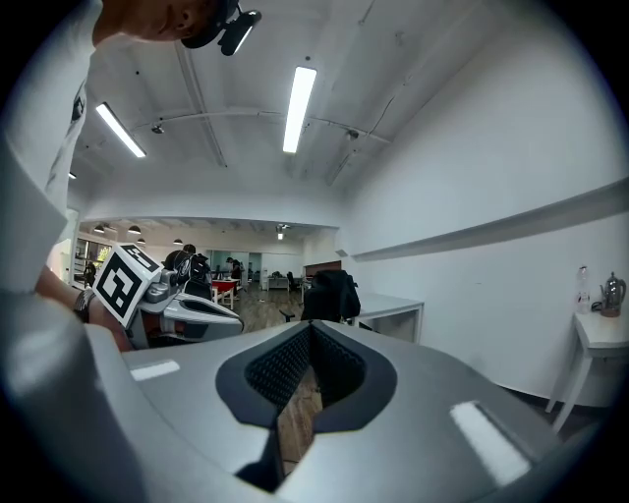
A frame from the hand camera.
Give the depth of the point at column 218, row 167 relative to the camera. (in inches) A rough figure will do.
About 112 inches.
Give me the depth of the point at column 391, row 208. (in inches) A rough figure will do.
About 78 inches.
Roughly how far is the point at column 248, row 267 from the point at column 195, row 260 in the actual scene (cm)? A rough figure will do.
About 432 centimeters.
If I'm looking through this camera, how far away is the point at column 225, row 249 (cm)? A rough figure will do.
About 517 centimeters.
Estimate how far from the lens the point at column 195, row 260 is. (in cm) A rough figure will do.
About 127 centimeters.
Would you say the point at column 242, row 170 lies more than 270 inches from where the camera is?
No.
